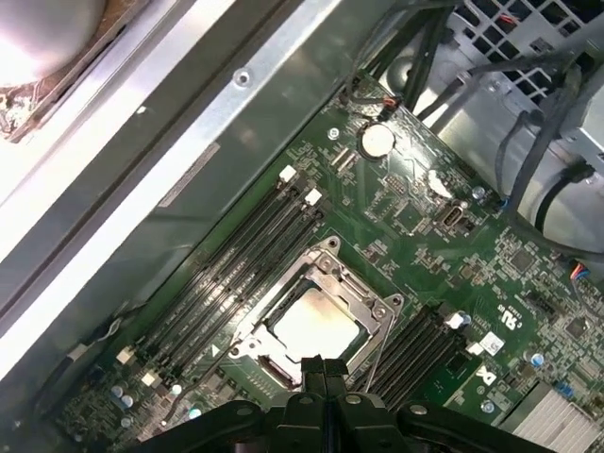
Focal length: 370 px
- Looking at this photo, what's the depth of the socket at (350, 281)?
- 9.4 inches, roughly.
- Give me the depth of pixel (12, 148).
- Close to 10.4 inches.
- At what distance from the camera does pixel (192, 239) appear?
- Pixel (192, 239) sits about 8.6 inches away.
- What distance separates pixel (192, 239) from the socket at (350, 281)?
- Approximately 4.0 inches.
